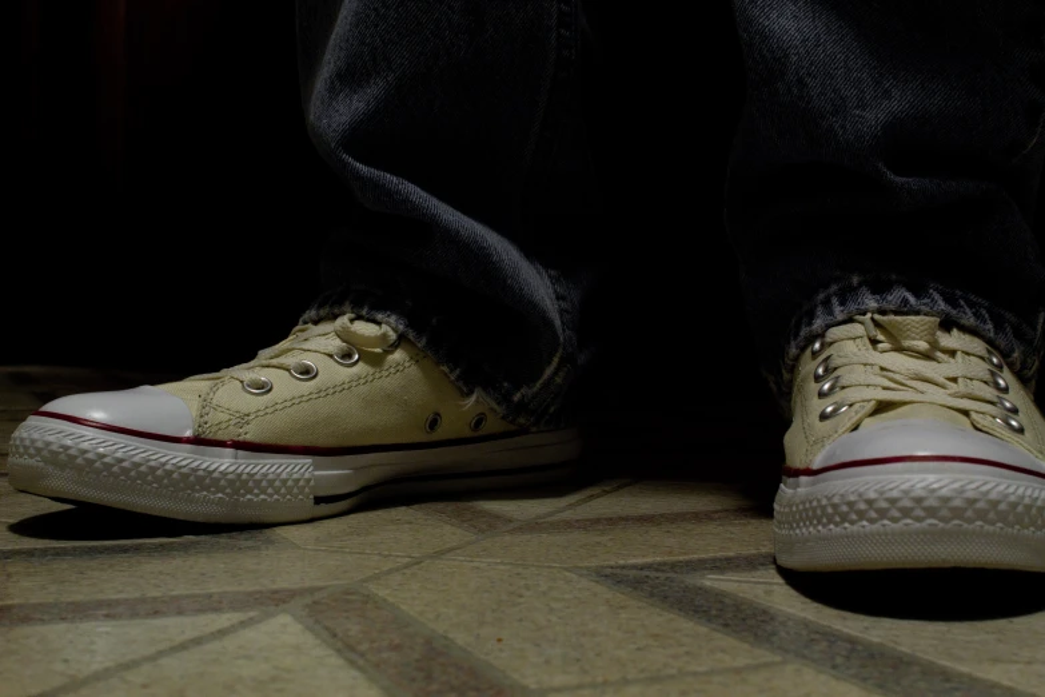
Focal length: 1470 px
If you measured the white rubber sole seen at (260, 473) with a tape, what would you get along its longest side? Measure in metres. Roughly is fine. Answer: 0.26 m.
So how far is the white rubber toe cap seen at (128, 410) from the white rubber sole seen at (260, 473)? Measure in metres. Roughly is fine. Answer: 0.07 m.
